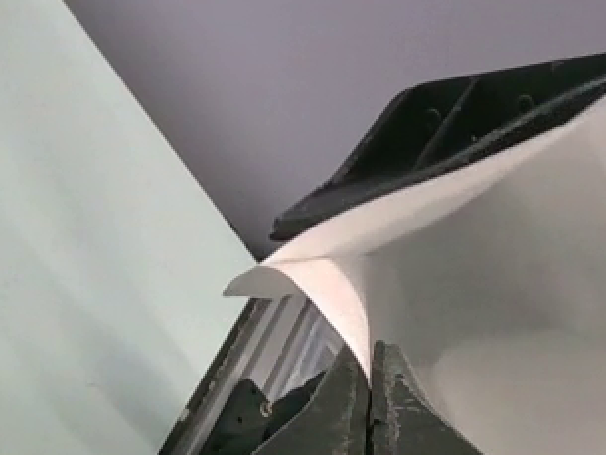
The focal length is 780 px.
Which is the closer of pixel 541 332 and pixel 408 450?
pixel 408 450

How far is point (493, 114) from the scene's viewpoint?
0.686ft

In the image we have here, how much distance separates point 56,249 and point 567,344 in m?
0.538

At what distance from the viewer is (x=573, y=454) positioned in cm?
16.4

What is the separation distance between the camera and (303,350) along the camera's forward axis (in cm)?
86.4

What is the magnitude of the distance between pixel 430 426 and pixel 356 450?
12 millimetres

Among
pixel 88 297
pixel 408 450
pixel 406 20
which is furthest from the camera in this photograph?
pixel 406 20

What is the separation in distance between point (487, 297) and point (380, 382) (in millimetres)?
52

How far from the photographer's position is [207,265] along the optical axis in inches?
31.26

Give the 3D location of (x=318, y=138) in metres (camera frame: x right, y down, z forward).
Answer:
(0.019, -0.096, 0.848)

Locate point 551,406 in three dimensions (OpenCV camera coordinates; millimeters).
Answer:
(55, 39, 165)

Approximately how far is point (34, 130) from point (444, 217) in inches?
22.88

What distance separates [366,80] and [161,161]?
22.3 centimetres

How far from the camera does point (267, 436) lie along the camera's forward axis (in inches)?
26.15

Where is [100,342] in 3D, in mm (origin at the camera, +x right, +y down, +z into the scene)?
(-161, 93, 636)

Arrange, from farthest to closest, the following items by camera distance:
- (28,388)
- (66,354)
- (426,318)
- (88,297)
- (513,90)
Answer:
1. (88,297)
2. (66,354)
3. (28,388)
4. (513,90)
5. (426,318)

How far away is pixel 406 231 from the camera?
0.155 metres

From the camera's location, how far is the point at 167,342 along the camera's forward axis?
70.1 centimetres

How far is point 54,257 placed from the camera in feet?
2.083

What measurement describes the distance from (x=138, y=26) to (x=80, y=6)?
64mm

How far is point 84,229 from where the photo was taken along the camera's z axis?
0.674m

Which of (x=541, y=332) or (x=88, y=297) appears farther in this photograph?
(x=88, y=297)
